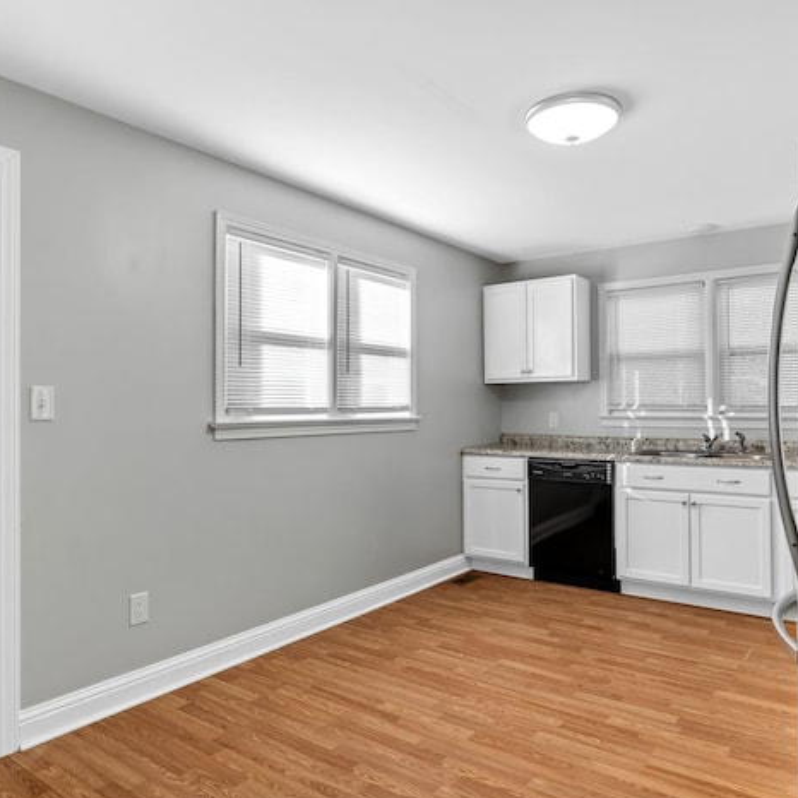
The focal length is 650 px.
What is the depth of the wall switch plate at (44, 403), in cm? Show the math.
Edges: (42, 385), (42, 421)
Real size ≈ 13.2 cm
Size in pixels = 421 - 385 = 36 px
Distance from the camera = focal length * real size / size in pixels = 650 * 13.2 / 36 = 238.3 cm
